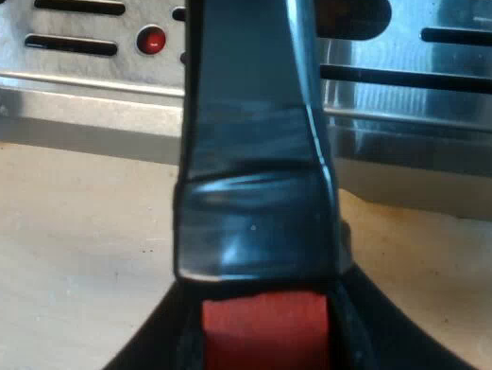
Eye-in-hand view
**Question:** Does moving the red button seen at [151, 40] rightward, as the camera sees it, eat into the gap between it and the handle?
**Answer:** yes

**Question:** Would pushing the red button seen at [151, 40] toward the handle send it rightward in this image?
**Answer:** yes

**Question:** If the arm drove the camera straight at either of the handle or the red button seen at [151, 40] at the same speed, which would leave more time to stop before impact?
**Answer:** the red button

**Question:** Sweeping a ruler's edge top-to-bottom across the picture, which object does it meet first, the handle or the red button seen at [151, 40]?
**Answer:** the red button

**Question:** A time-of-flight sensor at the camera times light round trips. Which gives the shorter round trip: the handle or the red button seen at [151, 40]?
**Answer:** the handle

